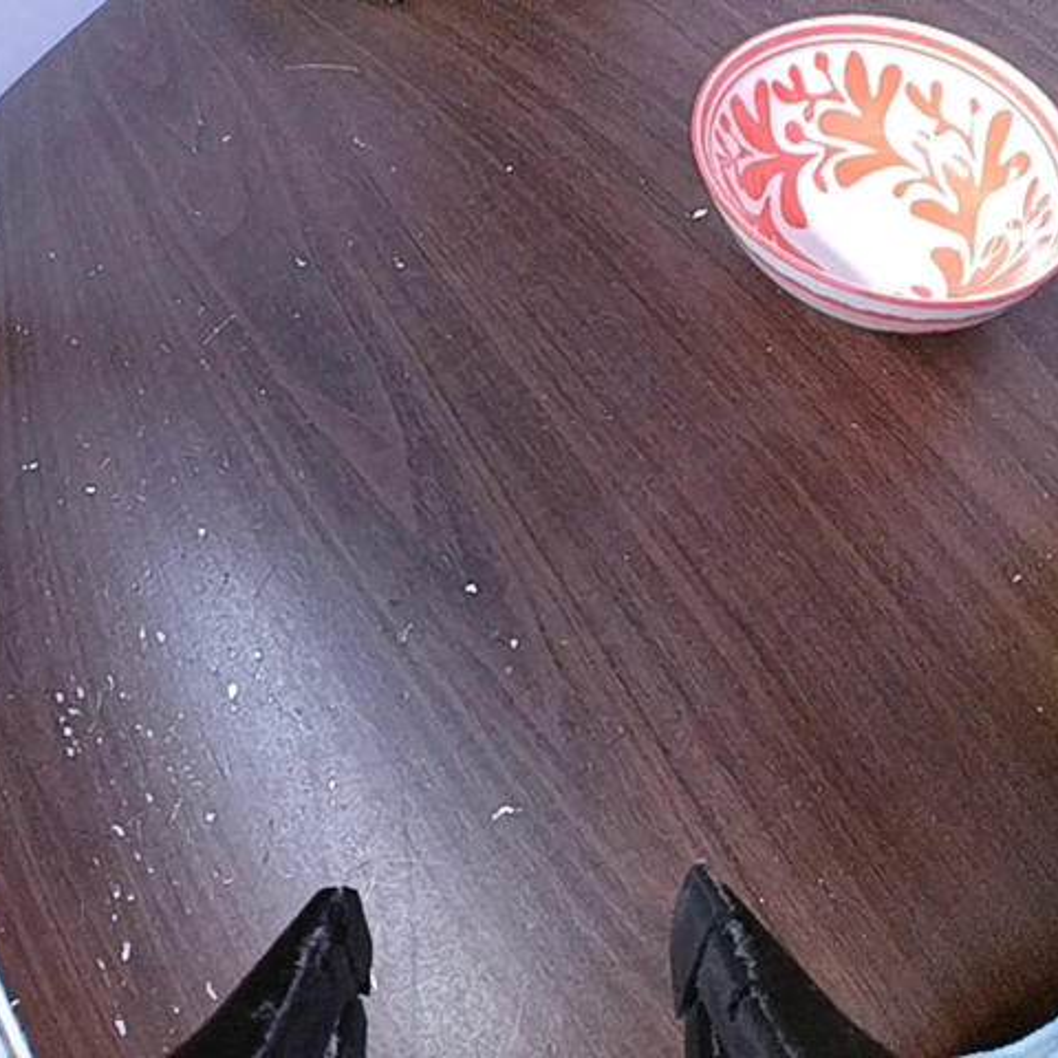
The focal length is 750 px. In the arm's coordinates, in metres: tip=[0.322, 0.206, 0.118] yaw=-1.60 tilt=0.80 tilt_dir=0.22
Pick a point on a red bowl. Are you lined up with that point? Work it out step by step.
Red bowl: pixel (889, 166)
Going straight down, the gripper lands at: (619, 857)
Offset right in the image ~ 0.110 m
Offset up in the image ~ 0.201 m
Image right, in the arm's axes = (cos(yaw), sin(yaw)) = (cos(-1.60), sin(-1.60)) = (-0.029, -1.000)
Image up, in the arm's axes = (-sin(yaw), cos(yaw)) = (1.000, -0.029)
Move = offset right * image right + offset up * image up = 0.110 * (-0.029, -1.000) + 0.201 * (1.000, -0.029) = (0.198, -0.116) m
New position = tip + move = (0.322, 0.206) + (0.198, -0.116) = (0.520, 0.090) m
Distance to move = sqrt(0.198**2 + (-0.116)**2) = 0.229 m
Lined up (within 0.02 m)? 0.229 >= 0.02, so no
